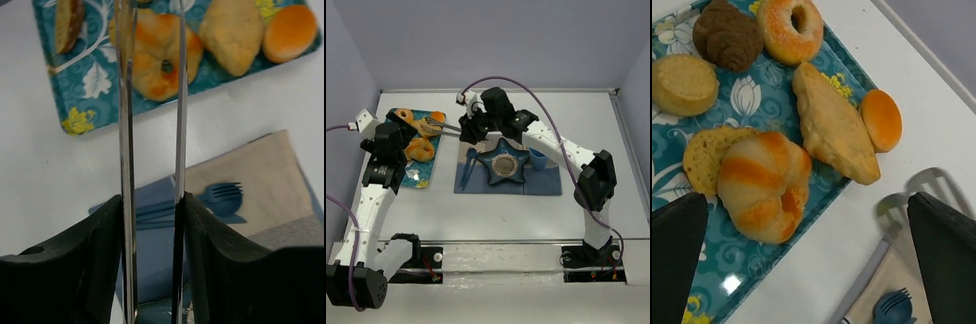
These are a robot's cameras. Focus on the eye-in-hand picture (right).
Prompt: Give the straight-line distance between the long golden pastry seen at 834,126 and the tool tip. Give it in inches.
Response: 9.8in

